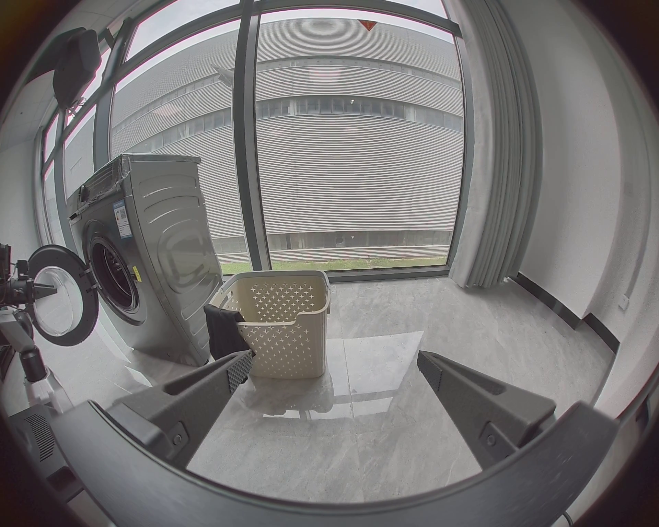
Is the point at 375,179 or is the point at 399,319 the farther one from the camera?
The point at 375,179 is farther.
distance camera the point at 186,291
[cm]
Close to 56 centimetres.
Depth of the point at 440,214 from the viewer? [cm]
Somewhere near 117 centimetres.
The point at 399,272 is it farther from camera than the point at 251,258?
yes
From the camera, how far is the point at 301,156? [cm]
The depth is 97 centimetres.
